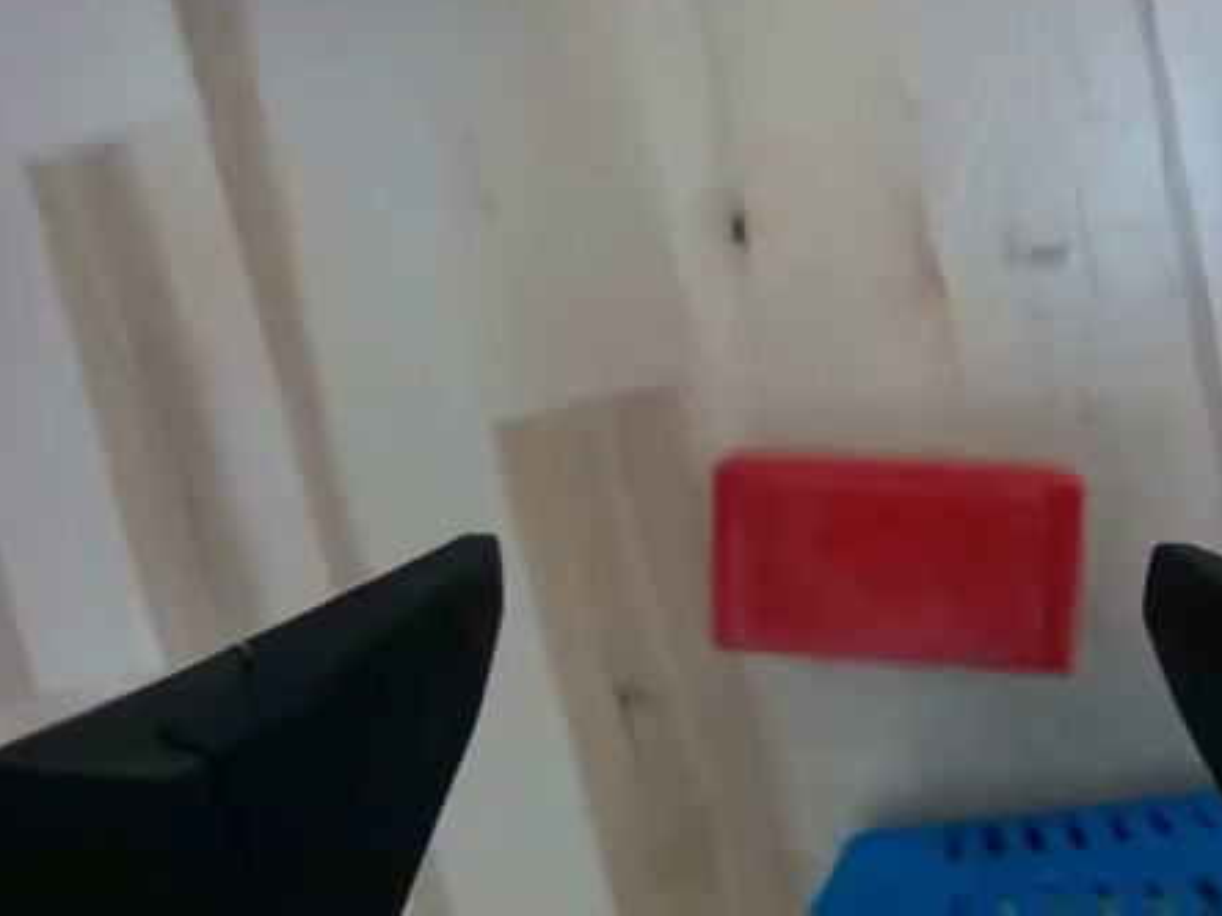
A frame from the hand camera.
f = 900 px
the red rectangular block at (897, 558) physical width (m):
0.035
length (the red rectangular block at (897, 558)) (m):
0.063
